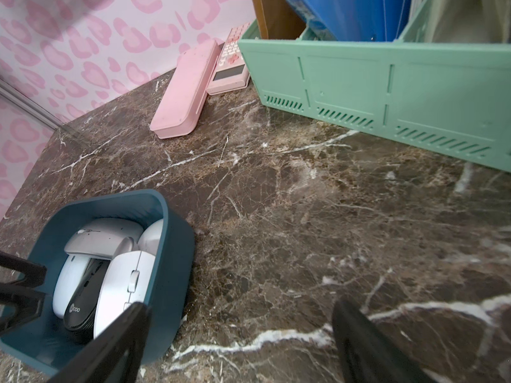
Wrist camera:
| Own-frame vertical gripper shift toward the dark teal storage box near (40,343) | Down. |
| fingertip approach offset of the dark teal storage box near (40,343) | 0.082 m. |
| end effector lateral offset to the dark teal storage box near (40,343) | Left by 0.226 m. |
